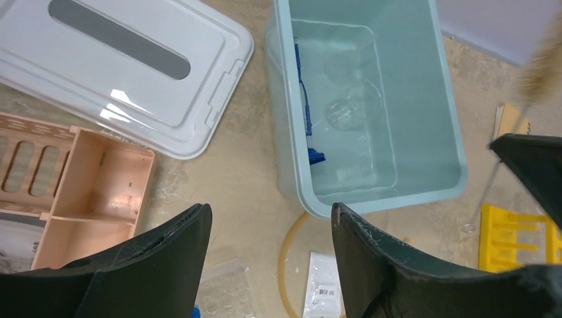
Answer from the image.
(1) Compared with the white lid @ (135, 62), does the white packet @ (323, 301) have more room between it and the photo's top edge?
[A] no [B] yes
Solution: [B]
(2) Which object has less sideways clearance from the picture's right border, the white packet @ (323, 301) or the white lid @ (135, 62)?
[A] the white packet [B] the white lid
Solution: [A]
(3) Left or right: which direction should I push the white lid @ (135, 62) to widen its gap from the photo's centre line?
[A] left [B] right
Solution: [A]
